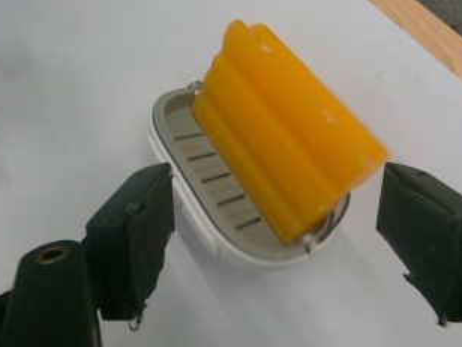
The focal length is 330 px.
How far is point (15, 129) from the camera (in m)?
0.26
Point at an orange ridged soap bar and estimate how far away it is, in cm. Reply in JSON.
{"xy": [299, 150], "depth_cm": 16.5}
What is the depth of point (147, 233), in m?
0.08
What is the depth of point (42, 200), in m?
0.23
